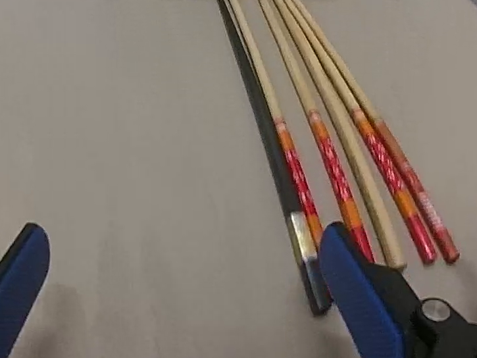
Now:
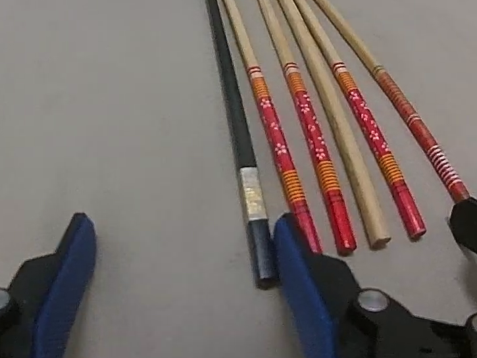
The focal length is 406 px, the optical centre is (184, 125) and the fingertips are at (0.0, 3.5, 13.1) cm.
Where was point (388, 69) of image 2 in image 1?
[386, 119]
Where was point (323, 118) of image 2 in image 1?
[345, 162]
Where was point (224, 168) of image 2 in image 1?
[258, 209]
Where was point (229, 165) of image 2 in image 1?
[268, 206]
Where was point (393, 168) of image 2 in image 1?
[407, 203]
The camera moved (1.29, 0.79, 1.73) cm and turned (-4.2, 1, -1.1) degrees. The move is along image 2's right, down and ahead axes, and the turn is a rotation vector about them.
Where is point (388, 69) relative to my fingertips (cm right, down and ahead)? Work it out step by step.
Match in image 1: (386, 119)
Lens distortion: too large to triangulate
Depth by eye ≈ 18.7 cm
Right of the camera ≈ 10.4 cm
Down from the camera ≈ -2.9 cm
Offset = (right, down, depth) - fingertips = (10.4, -2.9, 18.7) - (0.0, 3.5, 13.1) = (10.4, -6.4, 5.6) cm
Is that point where the fingertips would close? no
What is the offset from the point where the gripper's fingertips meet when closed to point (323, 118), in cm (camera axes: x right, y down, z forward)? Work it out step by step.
Match in image 1: (345, 162)
Lens distortion: too large to triangulate
Depth by eye ≈ 16.3 cm
Right of the camera ≈ 5.8 cm
Down from the camera ≈ -0.3 cm
Offset = (right, down, depth) - fingertips = (5.8, -0.3, 16.3) - (0.0, 3.5, 13.1) = (5.8, -3.8, 3.2) cm
Is that point where the fingertips would close? no
